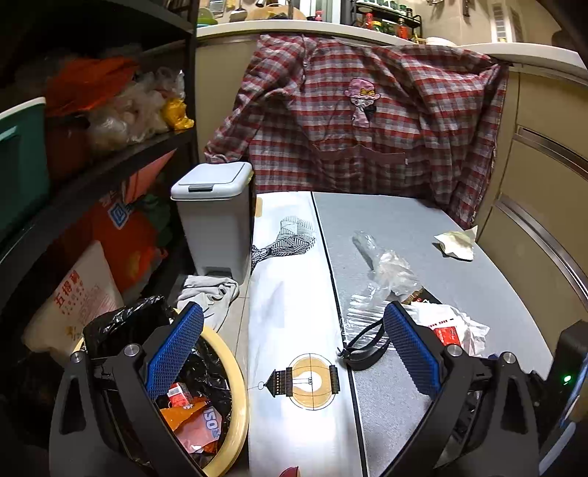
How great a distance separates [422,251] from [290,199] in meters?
0.310

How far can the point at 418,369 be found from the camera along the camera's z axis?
0.068 m

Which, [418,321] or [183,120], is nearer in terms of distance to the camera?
[418,321]

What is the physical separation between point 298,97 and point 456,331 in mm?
668

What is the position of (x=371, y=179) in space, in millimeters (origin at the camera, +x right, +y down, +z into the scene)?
(237, -182, 655)

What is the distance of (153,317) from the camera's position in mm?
244

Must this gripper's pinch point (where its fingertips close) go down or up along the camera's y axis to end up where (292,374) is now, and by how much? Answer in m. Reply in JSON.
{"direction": "down", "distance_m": 0.104}

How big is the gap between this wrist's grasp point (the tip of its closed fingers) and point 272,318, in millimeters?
157

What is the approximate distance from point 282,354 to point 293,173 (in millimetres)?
609

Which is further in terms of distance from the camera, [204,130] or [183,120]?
[204,130]

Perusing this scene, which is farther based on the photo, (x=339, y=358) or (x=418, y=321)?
(x=418, y=321)

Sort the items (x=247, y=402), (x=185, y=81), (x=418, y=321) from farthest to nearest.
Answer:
(x=185, y=81) > (x=418, y=321) > (x=247, y=402)

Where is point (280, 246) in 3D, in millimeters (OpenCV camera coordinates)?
(-24, 13, 378)

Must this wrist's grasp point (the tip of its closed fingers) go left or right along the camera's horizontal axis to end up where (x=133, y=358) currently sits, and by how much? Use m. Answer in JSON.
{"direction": "left", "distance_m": 0.058}

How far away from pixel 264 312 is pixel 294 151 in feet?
1.833

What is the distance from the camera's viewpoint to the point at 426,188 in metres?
0.584

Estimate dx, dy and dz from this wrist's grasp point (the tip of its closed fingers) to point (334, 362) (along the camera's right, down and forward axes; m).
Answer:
(0.043, 0.098, 0.083)

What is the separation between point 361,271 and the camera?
0.337 meters

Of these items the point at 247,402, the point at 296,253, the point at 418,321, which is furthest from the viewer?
the point at 296,253

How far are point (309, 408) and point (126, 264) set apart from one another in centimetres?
48.4

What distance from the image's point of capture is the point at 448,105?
1.193 feet

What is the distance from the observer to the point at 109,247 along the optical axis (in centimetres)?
36.2

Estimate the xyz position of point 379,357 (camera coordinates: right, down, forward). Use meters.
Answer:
(0.093, 0.131, 0.212)

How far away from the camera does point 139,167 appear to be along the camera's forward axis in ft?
1.211

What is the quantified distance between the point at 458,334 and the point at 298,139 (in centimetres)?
65.9

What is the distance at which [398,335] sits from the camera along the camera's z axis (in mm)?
90

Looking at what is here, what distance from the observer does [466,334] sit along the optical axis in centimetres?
21.9
